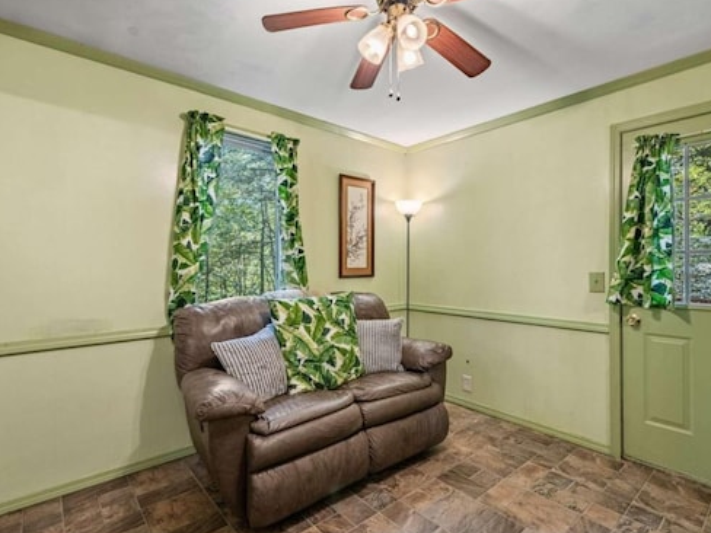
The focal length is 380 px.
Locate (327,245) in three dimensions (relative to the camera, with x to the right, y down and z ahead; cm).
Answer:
(-23, -18, 330)

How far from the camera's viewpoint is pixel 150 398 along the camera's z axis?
7.95 feet

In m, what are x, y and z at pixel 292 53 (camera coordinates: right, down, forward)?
(-0.35, -1.21, 2.23)

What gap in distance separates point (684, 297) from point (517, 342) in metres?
1.10

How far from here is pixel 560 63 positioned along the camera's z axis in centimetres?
226

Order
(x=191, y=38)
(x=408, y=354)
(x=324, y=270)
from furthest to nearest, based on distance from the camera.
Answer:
(x=324, y=270), (x=408, y=354), (x=191, y=38)

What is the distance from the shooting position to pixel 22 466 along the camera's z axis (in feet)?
6.66

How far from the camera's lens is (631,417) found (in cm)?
236

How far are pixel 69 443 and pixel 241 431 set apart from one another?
116cm

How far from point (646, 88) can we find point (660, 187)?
2.12ft

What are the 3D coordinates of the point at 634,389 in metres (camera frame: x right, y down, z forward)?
(1.79, 0.79, 2.35)

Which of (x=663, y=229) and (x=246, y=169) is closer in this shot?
(x=663, y=229)

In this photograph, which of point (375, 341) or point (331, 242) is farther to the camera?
point (331, 242)

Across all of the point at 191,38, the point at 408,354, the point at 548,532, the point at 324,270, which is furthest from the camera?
the point at 324,270

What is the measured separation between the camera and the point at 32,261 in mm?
2086

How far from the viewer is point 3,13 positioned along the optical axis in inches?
77.9

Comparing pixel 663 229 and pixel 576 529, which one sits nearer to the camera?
pixel 576 529

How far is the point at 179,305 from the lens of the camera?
8.14 ft

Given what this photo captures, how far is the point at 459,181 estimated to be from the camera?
3392 mm

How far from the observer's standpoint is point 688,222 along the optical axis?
2.18 meters

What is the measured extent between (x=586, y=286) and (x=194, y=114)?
2.85m

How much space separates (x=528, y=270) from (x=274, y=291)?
192 centimetres

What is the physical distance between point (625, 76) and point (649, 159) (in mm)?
577
